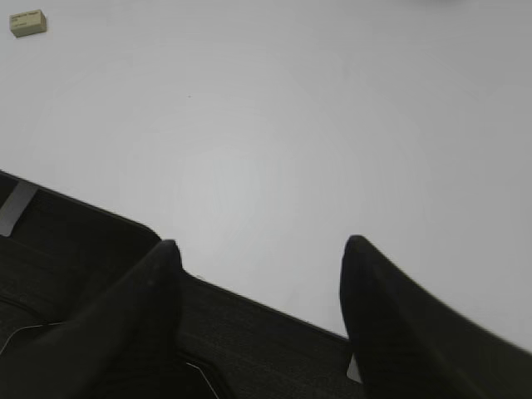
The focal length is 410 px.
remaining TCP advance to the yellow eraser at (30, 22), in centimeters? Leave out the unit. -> 34.9
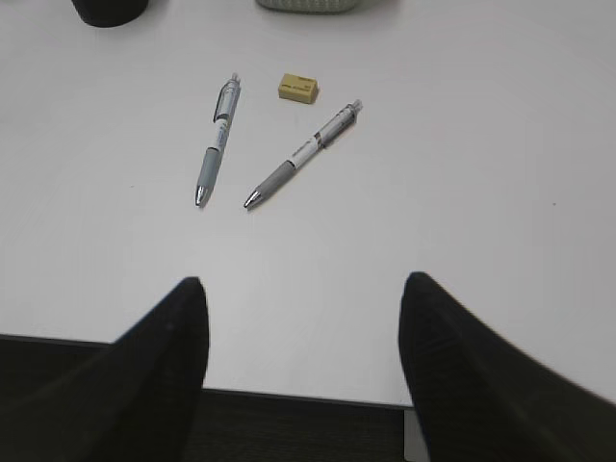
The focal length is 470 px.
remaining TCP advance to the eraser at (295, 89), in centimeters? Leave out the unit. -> 34.2
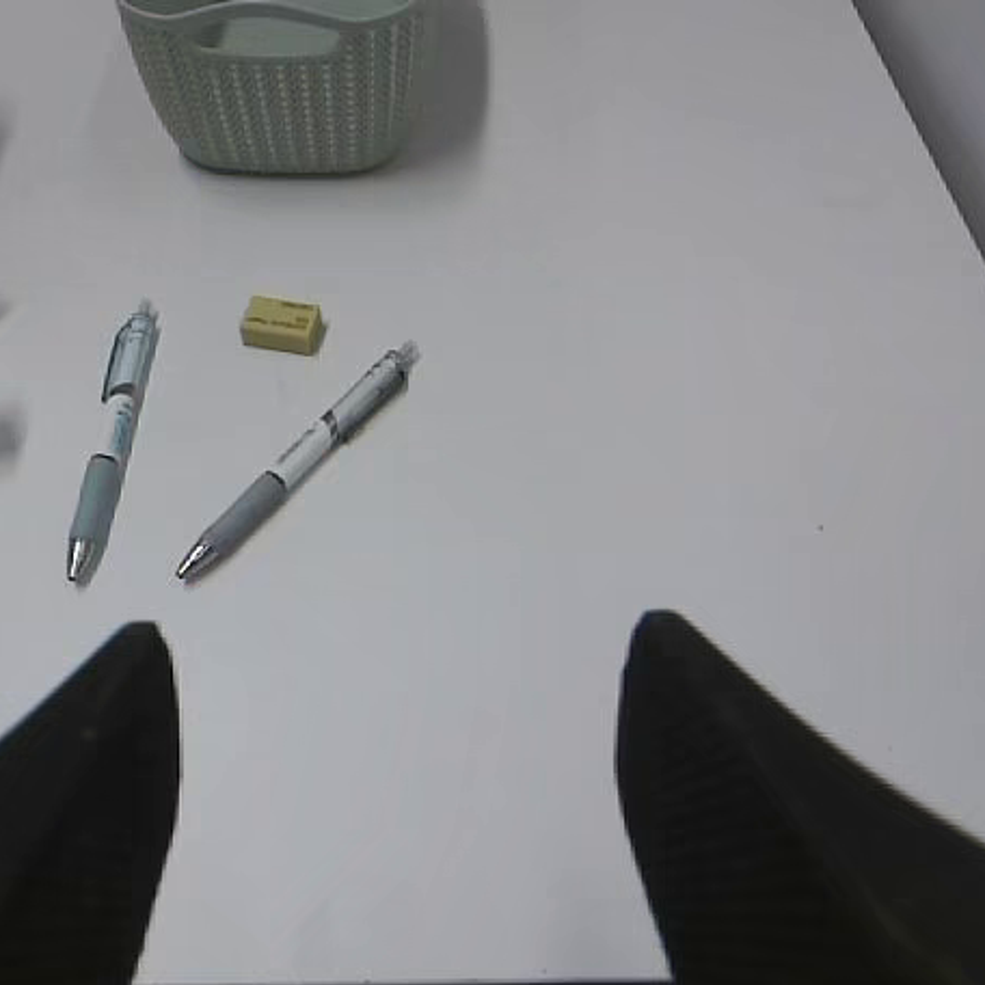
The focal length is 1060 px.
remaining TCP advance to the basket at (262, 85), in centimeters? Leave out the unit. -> 42.2
